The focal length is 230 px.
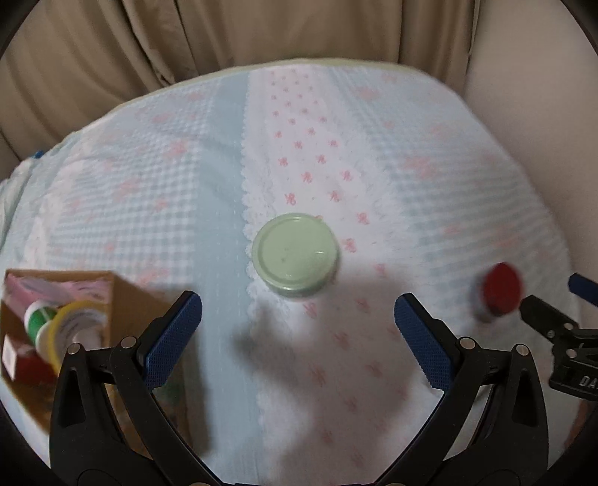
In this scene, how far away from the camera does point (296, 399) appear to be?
150 mm

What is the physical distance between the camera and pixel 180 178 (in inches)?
10.97

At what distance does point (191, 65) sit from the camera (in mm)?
564

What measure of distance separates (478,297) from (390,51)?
0.708 metres

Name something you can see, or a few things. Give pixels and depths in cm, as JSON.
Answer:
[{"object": "table", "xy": [429, 209], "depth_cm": 23.3}]

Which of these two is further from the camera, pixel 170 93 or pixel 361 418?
pixel 170 93

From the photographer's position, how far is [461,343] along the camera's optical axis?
0.062 metres

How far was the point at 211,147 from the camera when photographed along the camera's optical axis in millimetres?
306

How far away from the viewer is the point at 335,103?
0.348 meters

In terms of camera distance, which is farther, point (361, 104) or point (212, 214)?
point (361, 104)

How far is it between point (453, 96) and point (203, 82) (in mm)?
612

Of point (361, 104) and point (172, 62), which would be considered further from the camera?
point (172, 62)

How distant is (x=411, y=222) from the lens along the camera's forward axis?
227 mm

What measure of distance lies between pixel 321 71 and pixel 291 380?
1.781ft

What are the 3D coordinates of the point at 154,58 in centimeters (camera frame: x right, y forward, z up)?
(-43.6, 44.2, 51.4)

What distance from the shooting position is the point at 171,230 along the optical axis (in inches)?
9.38

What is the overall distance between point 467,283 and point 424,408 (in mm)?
131

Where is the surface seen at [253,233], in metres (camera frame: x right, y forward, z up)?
(-0.046, 0.231, -0.004)
